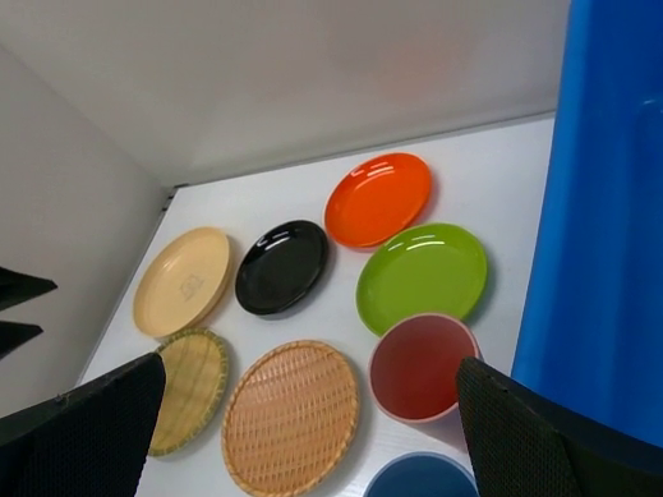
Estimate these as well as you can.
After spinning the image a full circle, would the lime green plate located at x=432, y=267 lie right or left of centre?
right

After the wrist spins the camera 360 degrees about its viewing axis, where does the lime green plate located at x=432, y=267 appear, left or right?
right

